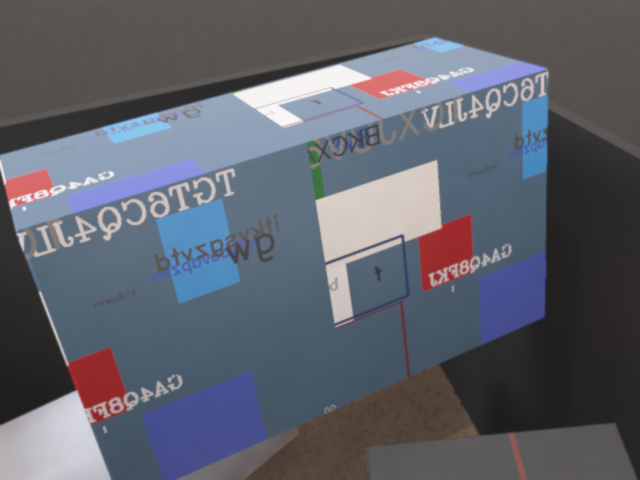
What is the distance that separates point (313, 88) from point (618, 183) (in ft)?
0.415

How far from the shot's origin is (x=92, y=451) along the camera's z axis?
0.265 m

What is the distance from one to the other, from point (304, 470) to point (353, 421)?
0.031m

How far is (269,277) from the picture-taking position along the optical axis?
0.710 ft

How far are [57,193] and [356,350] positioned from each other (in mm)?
107

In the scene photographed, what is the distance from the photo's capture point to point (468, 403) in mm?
443

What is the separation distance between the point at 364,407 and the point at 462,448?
0.324ft

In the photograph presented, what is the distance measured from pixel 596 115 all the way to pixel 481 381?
8.938 ft

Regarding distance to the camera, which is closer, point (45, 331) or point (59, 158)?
point (59, 158)

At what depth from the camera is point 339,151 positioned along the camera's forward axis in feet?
0.690

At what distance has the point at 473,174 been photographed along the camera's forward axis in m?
0.235

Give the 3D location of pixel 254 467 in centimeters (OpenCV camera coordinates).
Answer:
(-2.7, 9.2, 29.5)

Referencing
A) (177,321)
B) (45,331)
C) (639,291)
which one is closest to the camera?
(177,321)

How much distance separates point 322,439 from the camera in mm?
317

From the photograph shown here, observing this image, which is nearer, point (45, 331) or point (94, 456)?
point (94, 456)

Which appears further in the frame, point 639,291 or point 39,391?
point 39,391

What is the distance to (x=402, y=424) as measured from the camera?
0.316 m

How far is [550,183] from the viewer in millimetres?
319

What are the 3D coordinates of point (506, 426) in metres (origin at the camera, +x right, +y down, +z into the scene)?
(0.105, 0.105, 0.409)

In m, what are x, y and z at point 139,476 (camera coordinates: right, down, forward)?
(-0.056, 0.073, 0.224)

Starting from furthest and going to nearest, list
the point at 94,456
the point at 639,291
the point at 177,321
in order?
1. the point at 639,291
2. the point at 94,456
3. the point at 177,321

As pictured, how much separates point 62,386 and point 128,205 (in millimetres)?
236

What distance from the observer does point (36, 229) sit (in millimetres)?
181
